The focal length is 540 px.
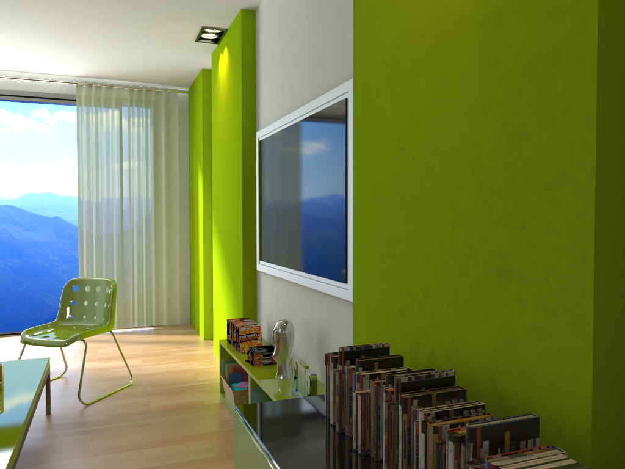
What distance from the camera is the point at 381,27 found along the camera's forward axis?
1.86 metres

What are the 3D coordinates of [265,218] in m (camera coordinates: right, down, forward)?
(-0.30, -0.10, 3.48)

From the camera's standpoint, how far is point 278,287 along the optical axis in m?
3.34

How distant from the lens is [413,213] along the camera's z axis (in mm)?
1682

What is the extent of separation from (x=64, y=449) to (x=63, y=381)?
1.29 m

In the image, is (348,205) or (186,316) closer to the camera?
(348,205)

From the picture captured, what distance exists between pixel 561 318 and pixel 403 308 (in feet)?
2.14

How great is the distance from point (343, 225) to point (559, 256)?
1.27 metres

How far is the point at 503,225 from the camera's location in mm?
1304

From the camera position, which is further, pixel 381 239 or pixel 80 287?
pixel 80 287

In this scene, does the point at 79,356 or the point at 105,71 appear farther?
the point at 105,71

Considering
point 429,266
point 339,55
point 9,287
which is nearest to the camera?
point 429,266

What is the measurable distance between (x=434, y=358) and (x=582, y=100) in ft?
2.70

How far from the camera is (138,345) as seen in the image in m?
5.07

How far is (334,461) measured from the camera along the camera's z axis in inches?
53.9

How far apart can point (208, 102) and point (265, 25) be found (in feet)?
6.04

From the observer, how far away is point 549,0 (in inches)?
45.7

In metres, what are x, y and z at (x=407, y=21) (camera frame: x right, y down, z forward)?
(0.30, -0.67, 1.70)

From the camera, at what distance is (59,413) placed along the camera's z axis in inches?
131

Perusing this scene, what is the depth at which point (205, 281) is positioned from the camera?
5284 millimetres

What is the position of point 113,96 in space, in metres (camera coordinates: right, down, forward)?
(-2.07, -1.44, 5.64)

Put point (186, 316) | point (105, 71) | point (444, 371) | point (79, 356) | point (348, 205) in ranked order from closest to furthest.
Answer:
point (444, 371) → point (348, 205) → point (79, 356) → point (105, 71) → point (186, 316)

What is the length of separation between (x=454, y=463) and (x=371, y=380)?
391 millimetres
